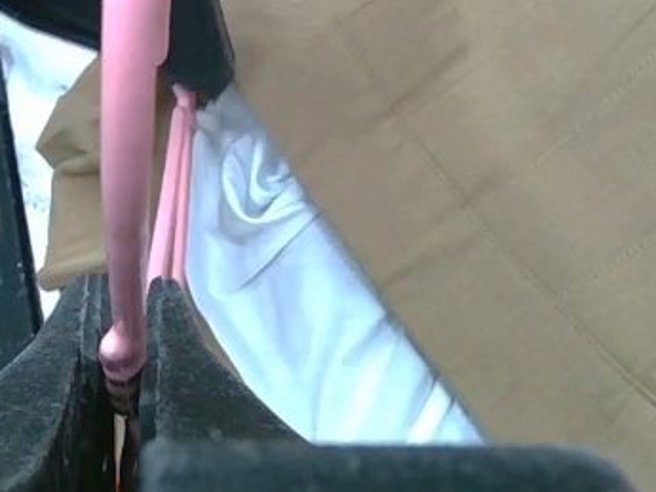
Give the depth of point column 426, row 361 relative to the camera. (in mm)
285 mm

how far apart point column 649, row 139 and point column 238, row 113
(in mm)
139 mm

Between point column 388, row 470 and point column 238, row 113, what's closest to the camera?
Point column 388, row 470

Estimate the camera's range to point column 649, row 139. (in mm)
281 mm

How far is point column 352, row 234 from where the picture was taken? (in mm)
279 mm

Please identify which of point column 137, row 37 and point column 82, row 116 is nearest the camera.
Point column 137, row 37

